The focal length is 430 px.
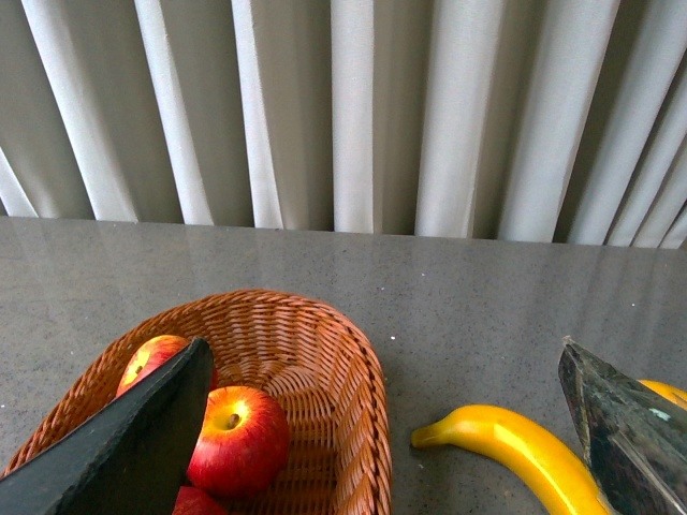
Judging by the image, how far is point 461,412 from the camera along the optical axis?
1.157 ft

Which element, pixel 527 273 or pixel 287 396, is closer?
pixel 287 396

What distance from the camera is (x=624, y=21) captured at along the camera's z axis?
0.52 meters

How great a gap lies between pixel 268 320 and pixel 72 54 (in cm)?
47.5

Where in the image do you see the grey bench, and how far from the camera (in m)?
(483, 291), 0.550 m

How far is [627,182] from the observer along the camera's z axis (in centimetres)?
60.0

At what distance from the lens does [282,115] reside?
23.23 inches

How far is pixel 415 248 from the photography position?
65.1cm

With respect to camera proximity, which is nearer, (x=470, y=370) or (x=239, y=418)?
(x=239, y=418)

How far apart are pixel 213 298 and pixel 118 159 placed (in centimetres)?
39.1

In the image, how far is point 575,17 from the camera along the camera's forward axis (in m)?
0.49

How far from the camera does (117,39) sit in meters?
0.60

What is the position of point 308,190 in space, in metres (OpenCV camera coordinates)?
(-0.054, -0.116, 0.672)

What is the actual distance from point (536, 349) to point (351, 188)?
336 millimetres

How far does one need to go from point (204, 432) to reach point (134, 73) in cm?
56.5

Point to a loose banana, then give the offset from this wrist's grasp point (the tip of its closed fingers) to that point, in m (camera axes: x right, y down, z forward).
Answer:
[515,452], offset (0.120, 0.118, 0.215)

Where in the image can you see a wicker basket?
(360, 430)

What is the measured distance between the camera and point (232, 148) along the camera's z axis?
2.196 feet

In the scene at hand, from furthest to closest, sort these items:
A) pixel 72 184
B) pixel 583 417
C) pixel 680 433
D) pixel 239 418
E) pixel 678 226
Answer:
pixel 72 184 → pixel 678 226 → pixel 239 418 → pixel 583 417 → pixel 680 433

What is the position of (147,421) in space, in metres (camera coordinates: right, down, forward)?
(-0.033, 0.027, 0.072)
